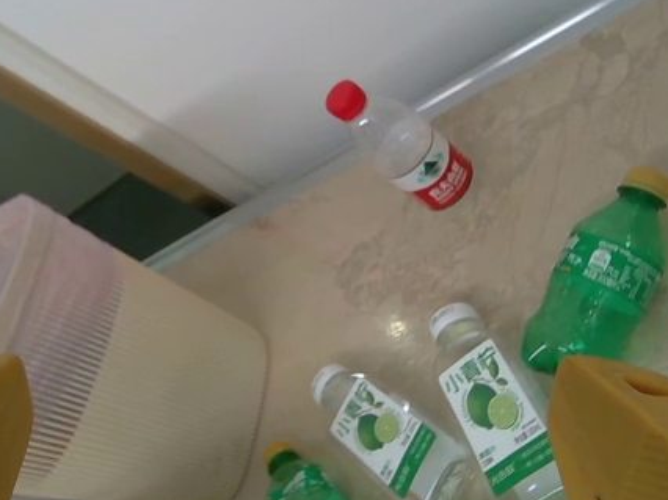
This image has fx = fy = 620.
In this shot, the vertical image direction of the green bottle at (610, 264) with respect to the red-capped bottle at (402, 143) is down.
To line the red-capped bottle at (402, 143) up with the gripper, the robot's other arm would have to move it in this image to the left.
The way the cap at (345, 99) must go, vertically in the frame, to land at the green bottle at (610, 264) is down.
